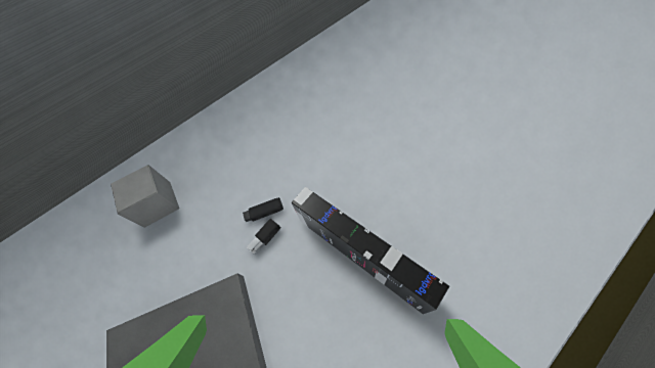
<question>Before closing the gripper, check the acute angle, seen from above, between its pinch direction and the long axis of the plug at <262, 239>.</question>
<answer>approximately 53°</answer>
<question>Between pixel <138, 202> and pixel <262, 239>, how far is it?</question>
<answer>approximately 14 cm</answer>
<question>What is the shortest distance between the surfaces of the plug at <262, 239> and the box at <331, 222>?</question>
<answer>approximately 2 cm</answer>
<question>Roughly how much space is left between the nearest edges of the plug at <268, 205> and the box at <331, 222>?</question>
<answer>approximately 3 cm</answer>
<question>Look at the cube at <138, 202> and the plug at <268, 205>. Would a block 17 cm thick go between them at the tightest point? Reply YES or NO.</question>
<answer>NO</answer>
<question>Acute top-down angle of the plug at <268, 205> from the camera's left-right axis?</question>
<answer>approximately 20°</answer>
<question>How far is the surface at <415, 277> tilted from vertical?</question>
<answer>approximately 90°</answer>
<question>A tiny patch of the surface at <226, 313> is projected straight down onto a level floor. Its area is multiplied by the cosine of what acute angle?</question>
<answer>approximately 0°</answer>
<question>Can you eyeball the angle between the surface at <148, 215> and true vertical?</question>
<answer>approximately 0°</answer>
